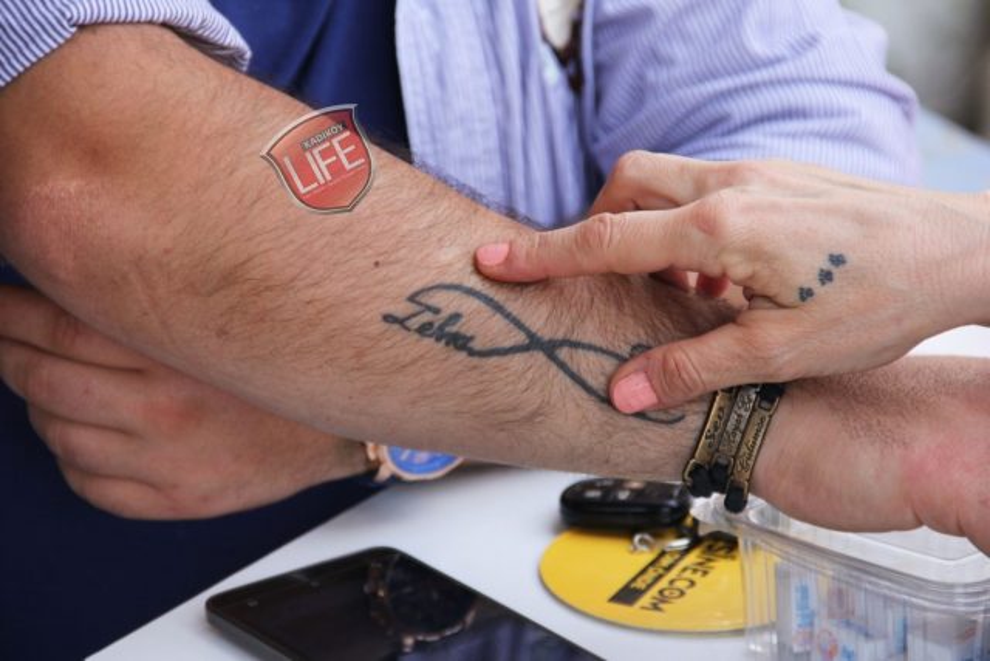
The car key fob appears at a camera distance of 0.94 meters.
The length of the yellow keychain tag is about 0.09 meters.
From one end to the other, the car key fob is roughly 0.06 meters.
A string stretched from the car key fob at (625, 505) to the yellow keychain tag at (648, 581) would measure 0.05 meters.
